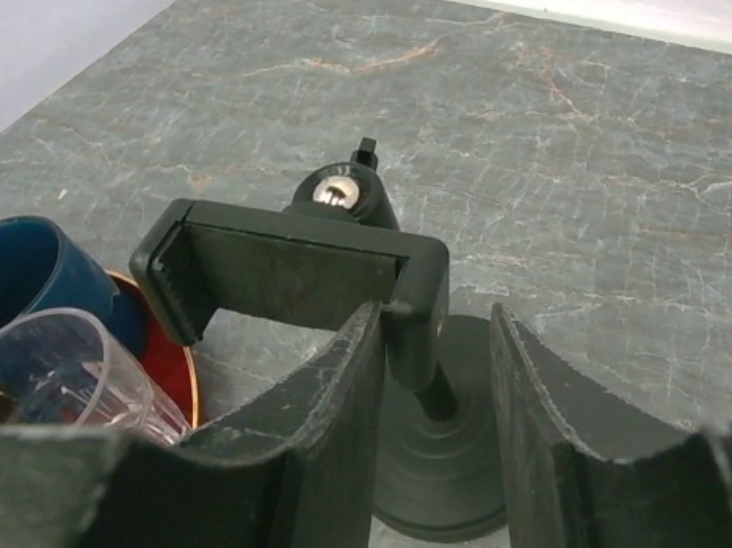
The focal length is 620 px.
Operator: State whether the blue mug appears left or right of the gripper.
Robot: left
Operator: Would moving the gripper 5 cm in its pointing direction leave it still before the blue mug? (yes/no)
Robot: yes
